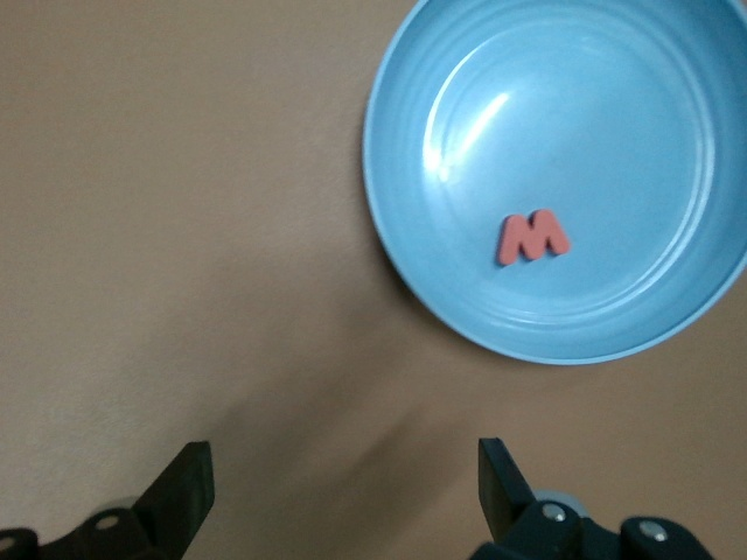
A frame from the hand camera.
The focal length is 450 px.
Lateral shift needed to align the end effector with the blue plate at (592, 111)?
Right: 0.120 meters.
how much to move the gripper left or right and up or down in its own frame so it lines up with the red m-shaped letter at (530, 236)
Right: 0.088 meters, up: 0.075 meters.
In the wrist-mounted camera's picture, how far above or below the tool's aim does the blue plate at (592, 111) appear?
Up: 0.138 meters.
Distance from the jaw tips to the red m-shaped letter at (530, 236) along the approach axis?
0.067 meters.
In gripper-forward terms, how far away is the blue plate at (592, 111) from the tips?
0.077 meters.
